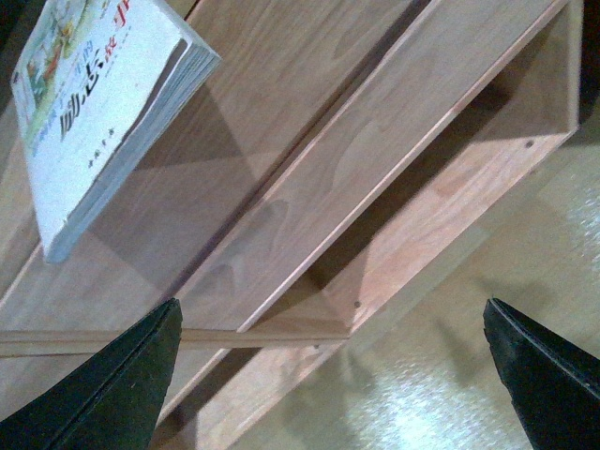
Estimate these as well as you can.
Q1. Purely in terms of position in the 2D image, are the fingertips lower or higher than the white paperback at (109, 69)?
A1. Lower.

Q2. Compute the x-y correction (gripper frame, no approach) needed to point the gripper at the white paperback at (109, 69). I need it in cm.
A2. Left 11.0 cm; up 4.4 cm.

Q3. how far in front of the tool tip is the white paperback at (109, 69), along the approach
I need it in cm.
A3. 13.8 cm.

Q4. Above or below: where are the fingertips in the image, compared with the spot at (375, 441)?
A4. Above.

